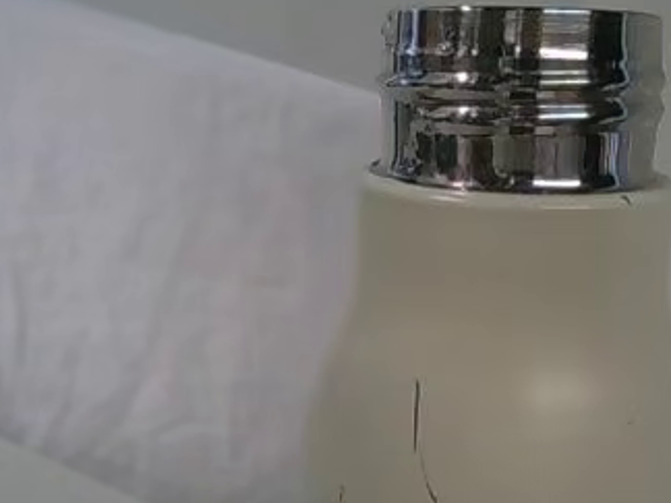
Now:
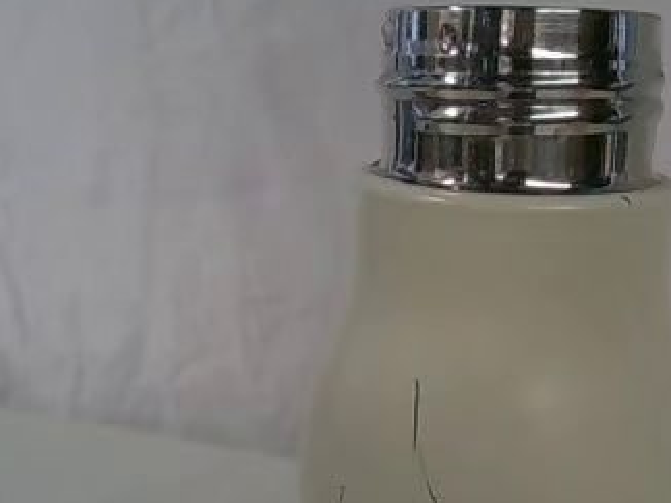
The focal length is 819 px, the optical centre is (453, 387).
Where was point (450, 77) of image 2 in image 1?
moved
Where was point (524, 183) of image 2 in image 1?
moved
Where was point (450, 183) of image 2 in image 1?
moved
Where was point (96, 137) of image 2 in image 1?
[138, 199]
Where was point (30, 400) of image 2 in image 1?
[10, 420]
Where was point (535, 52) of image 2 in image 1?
moved
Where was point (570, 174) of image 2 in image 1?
moved
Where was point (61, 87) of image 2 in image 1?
[116, 146]
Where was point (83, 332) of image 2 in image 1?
[80, 370]
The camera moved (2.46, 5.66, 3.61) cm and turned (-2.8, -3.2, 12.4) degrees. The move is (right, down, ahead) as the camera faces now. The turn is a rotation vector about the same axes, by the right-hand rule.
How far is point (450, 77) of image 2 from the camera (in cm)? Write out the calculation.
Match in image 1: it moved, so can't triangulate
Estimated depth ≈ 10.6 cm
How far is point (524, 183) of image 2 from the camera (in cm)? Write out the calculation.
Match in image 1: it moved, so can't triangulate
Estimated depth ≈ 10.6 cm
